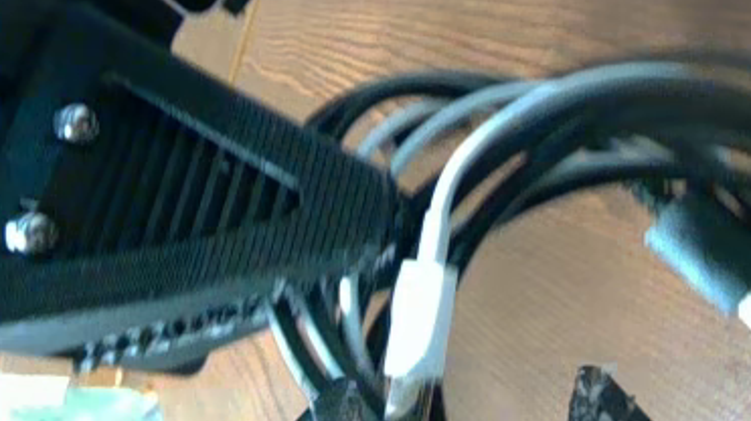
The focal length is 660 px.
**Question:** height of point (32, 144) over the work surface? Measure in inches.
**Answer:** Around 8.5 inches

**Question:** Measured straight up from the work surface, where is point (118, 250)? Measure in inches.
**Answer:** Around 7.9 inches

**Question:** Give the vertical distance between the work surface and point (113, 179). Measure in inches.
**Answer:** Around 8.0 inches

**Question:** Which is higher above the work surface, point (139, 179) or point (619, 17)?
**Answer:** Point (139, 179)

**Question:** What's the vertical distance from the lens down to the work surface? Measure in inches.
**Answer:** Around 8.7 inches

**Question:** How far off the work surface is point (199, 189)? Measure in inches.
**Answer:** Around 7.5 inches

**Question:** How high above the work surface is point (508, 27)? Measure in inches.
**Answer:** Around 0.0 inches

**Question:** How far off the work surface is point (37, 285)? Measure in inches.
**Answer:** Around 8.3 inches

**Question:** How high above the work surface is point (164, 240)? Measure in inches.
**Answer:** Around 7.7 inches

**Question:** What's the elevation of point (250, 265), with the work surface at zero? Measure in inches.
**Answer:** Around 7.3 inches

